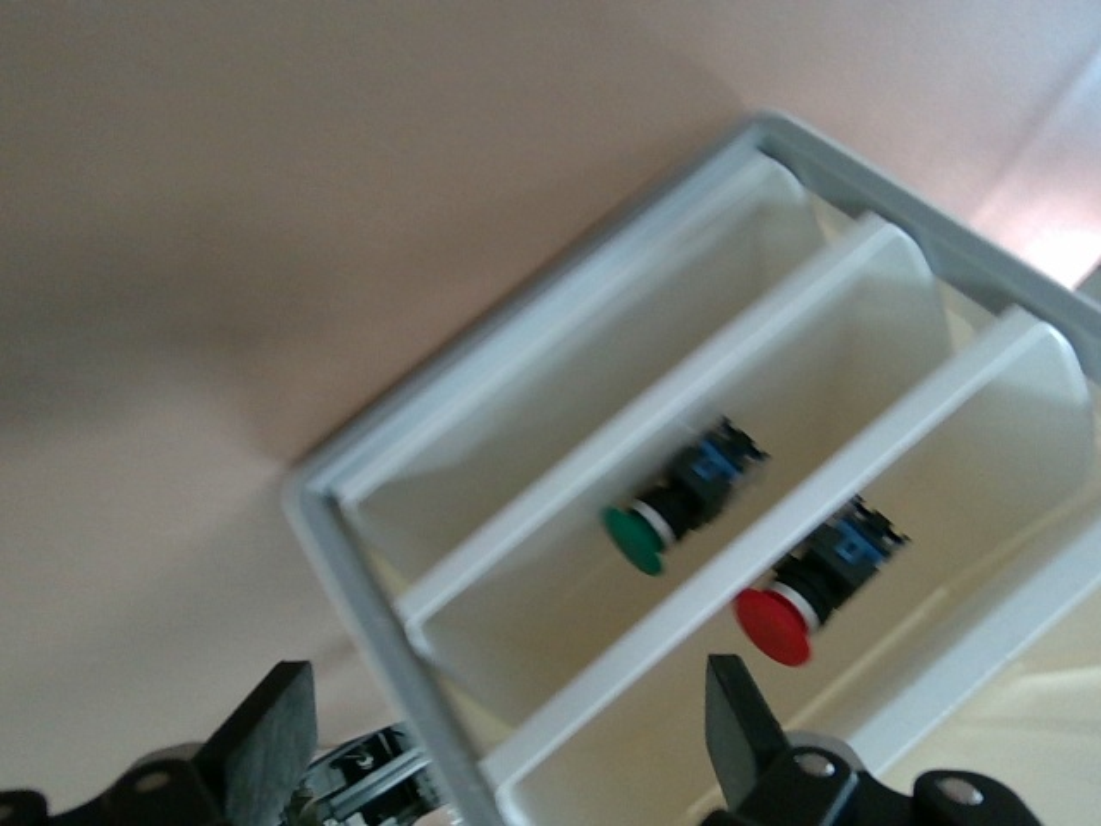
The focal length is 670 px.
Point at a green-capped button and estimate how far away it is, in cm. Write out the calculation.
Pixel: (640, 532)
Opposite edges: (612, 508), (661, 570)
Span in pixels = √((661 − 612)² + (570 − 508)²) = 79 px
Physical span ≈ 3.7 cm
Depth = focal length × physical span / span in pixels = 670 × 3.7 / 79 = 31.4 cm
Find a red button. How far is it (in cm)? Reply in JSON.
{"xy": [780, 620], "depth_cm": 26.9}
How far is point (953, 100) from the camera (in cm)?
41.0
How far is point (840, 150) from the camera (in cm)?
28.9
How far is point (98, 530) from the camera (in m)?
0.260
